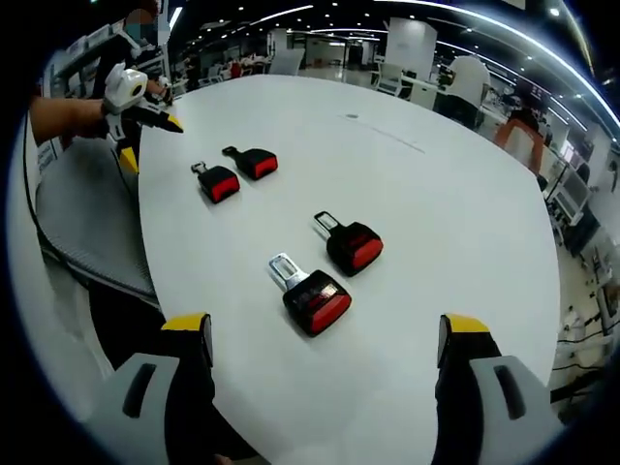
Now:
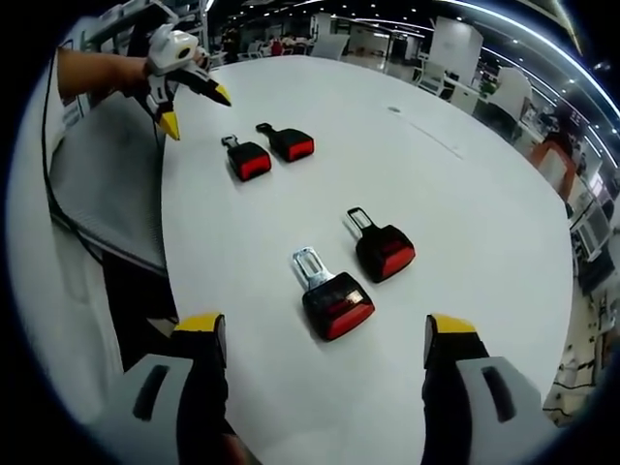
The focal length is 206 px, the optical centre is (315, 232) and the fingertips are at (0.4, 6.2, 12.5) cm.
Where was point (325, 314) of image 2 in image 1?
[306, 310]
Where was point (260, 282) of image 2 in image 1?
[241, 290]
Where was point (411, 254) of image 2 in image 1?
[379, 245]
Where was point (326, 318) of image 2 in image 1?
[307, 313]
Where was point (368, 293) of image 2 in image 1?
[343, 285]
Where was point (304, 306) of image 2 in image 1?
[286, 306]
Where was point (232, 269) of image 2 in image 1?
[215, 283]
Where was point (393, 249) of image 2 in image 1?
[360, 242]
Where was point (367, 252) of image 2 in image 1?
[337, 249]
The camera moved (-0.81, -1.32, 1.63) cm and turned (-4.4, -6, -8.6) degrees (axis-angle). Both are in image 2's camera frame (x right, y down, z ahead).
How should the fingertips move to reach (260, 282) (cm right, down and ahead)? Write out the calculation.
Same point in image 1: (241, 290)
Lens distortion: too large to triangulate
Depth by eye: about 19.0 cm
Right of the camera: about -5.3 cm
Down from the camera: about 4.8 cm
From the fingertips = (right, down, depth) - fingertips = (-5.3, 4.8, 19.0) - (0.4, 6.2, 12.5) = (-5.7, -1.4, 6.5) cm
Between the fingers? no
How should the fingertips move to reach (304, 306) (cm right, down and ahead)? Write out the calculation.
Same point in image 1: (286, 306)
Lens distortion: small
With the camera's turn undone = (286, 306) rotated by (4.4, 6, 8.6) degrees = (299, 285)
Disparity in y = 285 - 306 = -21 px
Pixels from centre = 285 - 232 = 53 px
Depth = (focal length * move down - pixels from centre * move ahead) / disparity = (206 * (-1.32) - 53 * 1.63) / (-21) = (-271.92 - 86.39) / (-21) = -358.31 / (-21) = 17.1 cm
Right of the camera: about -0.9 cm
Down from the camera: about 6.4 cm
From the fingertips = (right, down, depth) - fingertips = (-0.9, 6.4, 17.1) - (0.4, 6.2, 12.5) = (-1.3, 0.2, 4.6) cm
Between the fingers? no
